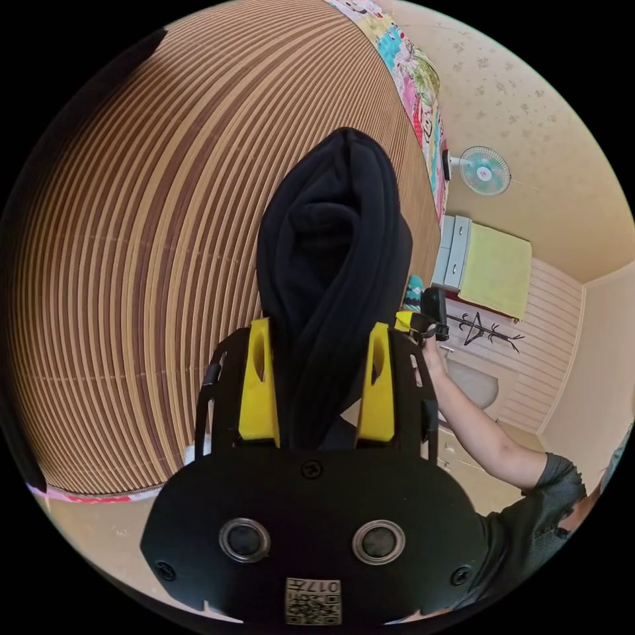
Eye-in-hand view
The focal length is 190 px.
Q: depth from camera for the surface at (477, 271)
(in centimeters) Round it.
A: 163 centimeters
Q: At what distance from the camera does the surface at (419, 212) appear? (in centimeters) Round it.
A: 55 centimeters
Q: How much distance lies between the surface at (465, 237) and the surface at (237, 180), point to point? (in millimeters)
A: 2406 millimeters
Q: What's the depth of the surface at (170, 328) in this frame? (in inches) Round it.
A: 5 inches
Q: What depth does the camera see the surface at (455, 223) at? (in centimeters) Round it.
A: 163 centimeters
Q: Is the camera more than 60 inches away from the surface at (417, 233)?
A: No
